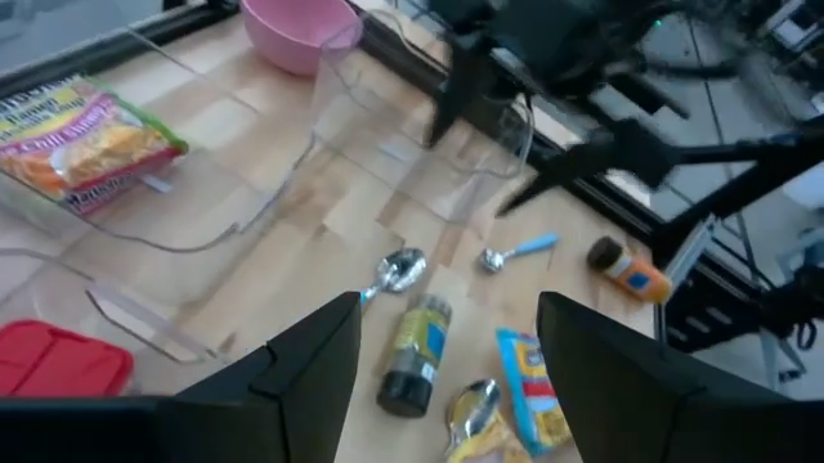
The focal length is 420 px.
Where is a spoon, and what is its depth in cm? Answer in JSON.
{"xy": [473, 407], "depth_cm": 37.3}
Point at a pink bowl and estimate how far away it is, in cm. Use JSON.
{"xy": [287, 21], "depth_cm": 56.5}
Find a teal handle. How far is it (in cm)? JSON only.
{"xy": [542, 243], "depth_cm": 56.6}
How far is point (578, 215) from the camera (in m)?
0.656
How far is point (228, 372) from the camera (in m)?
0.064
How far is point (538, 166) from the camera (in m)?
0.674
